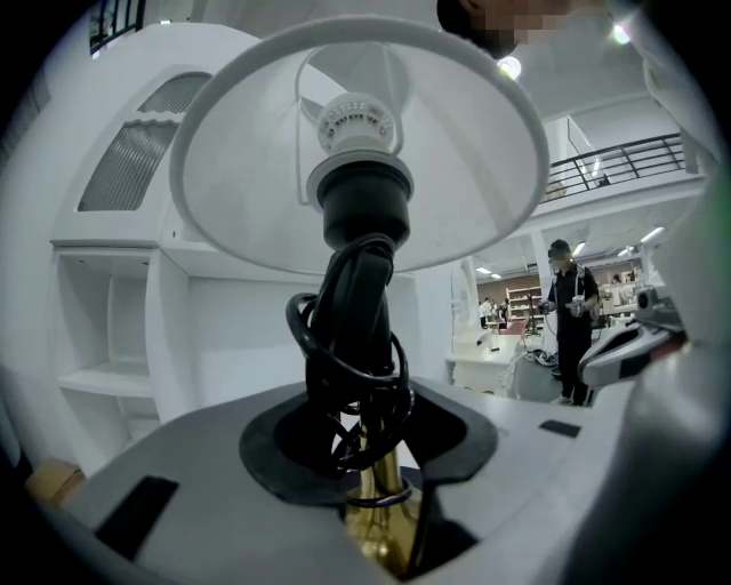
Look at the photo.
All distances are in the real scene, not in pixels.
distance the spot at (282, 277) to the spot at (505, 290) = 22 feet
front-most of the spot at (459, 362), the spot at (505, 290) = the spot at (459, 362)
the spot at (400, 293) depth (from camera) = 2 feet
depth at the spot at (438, 311) = 4 feet
the spot at (452, 353) camera depth = 4 feet
